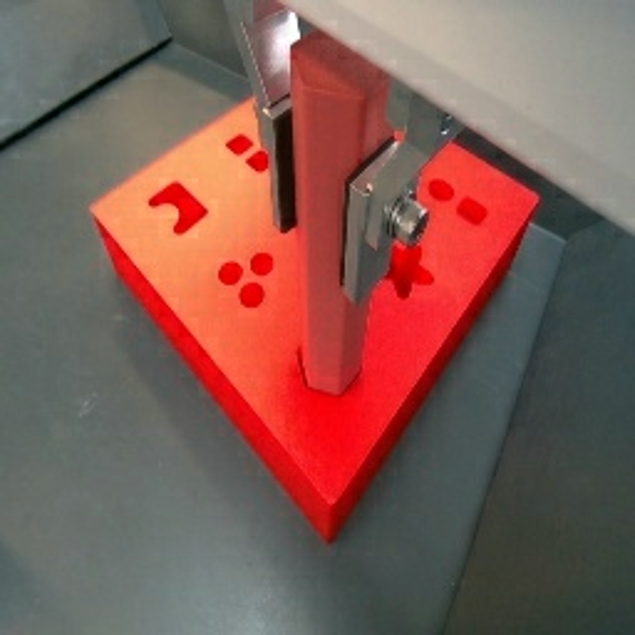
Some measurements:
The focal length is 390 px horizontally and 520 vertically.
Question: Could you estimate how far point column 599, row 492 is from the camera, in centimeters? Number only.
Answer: 18.1

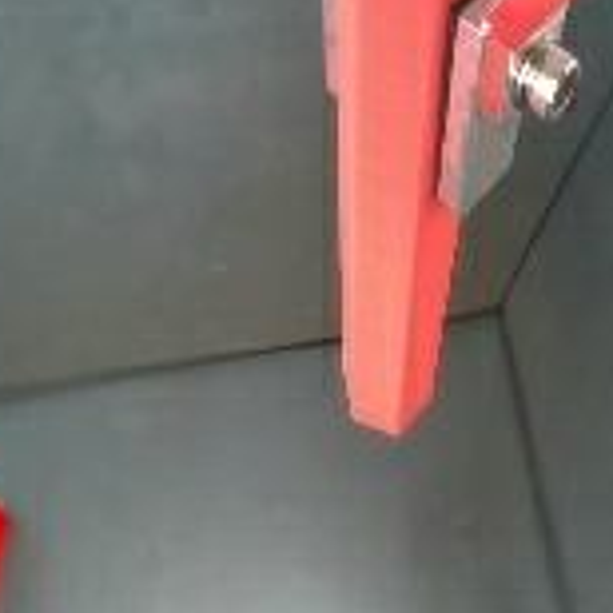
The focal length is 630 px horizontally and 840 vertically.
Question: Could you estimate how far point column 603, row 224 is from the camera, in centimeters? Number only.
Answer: 40.1

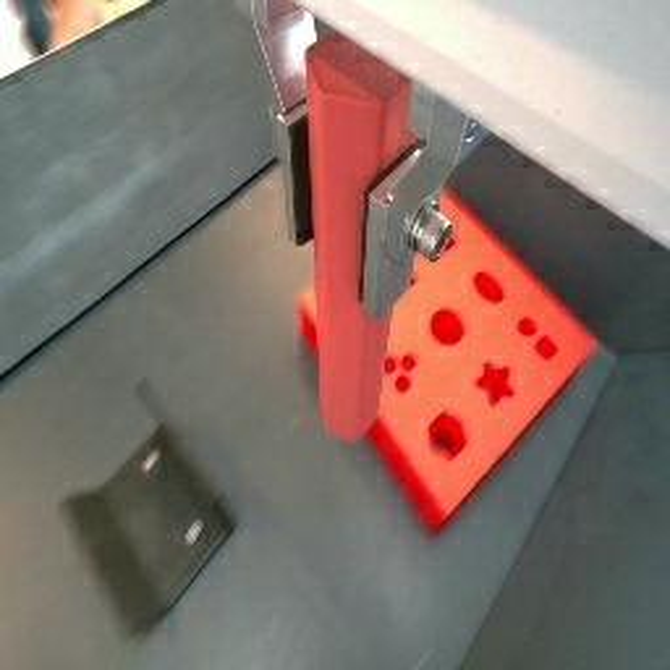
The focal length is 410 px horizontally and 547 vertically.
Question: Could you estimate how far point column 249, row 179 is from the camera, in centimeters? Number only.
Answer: 61.0

